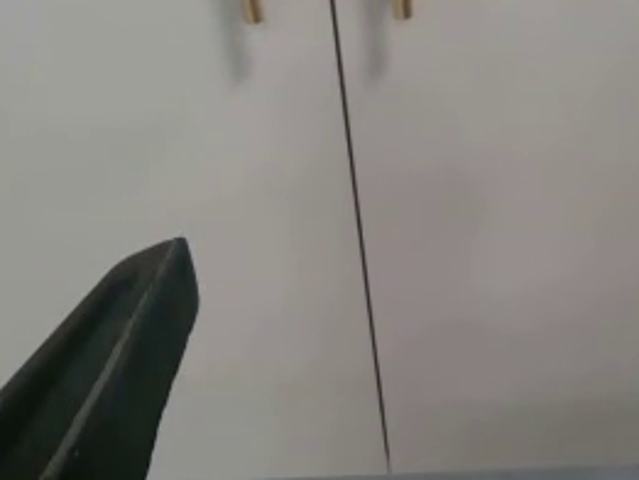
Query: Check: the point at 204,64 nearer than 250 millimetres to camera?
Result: No.
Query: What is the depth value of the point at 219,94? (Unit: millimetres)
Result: 489 millimetres.
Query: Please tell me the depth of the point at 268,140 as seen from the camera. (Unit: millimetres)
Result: 508 millimetres.
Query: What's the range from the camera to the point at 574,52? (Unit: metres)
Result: 0.457 metres.
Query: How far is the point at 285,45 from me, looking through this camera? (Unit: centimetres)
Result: 46.8 centimetres.
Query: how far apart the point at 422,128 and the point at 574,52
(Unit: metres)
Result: 0.101 metres.
